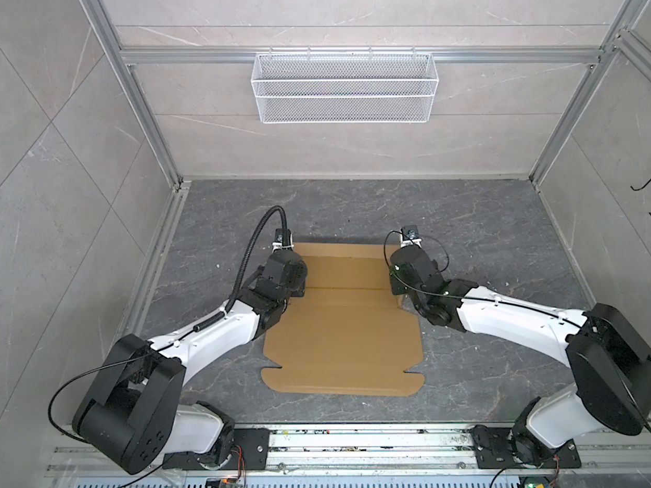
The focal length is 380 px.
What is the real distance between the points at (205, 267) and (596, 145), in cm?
109.3
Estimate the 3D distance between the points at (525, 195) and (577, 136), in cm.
22.2
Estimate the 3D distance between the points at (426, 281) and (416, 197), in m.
0.552
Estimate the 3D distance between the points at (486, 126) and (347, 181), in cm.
45.1
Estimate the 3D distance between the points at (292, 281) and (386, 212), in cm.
50.8
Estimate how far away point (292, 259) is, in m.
0.694
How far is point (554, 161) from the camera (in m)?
1.197
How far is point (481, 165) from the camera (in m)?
1.246
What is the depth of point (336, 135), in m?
1.152
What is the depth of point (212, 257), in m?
1.042
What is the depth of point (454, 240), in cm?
108.5
